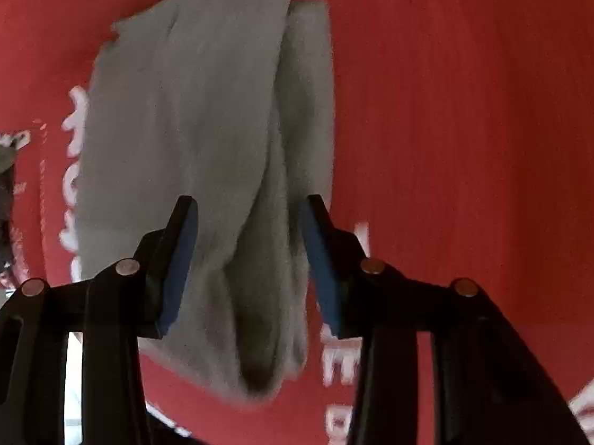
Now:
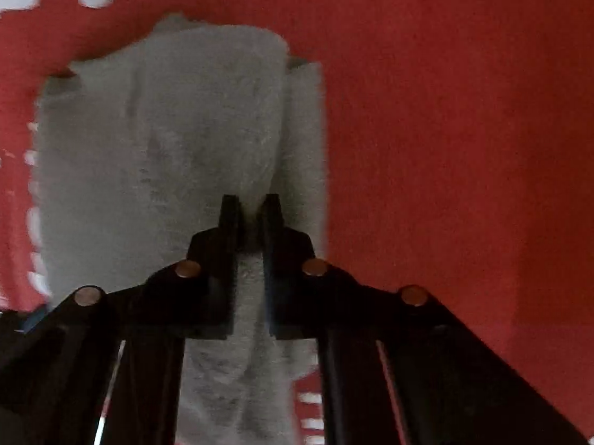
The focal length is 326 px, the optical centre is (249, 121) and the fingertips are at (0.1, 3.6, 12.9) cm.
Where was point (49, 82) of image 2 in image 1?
[99, 38]
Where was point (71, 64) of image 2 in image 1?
[120, 21]
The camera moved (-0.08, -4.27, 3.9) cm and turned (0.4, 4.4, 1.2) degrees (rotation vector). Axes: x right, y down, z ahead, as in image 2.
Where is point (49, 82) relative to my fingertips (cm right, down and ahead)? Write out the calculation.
In image 1: (99, 38)
Lens distortion: too large to triangulate
Estimated depth: about 24.0 cm
Right of the camera: about -17.2 cm
Down from the camera: about -3.4 cm
Offset = (right, down, depth) - fingertips = (-17.2, -3.4, 24.0) - (0.1, 3.6, 12.9) = (-17.3, -7.0, 11.1) cm
Would the fingertips close on that exact spot? no
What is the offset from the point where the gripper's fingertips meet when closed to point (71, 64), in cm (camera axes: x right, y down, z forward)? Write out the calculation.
In image 1: (120, 21)
Lens distortion: too large to triangulate
Estimated depth: about 22.4 cm
Right of the camera: about -13.9 cm
Down from the camera: about -4.4 cm
Offset = (right, down, depth) - fingertips = (-13.9, -4.4, 22.4) - (0.1, 3.6, 12.9) = (-14.0, -8.0, 9.5) cm
Would the fingertips close on that exact spot? no
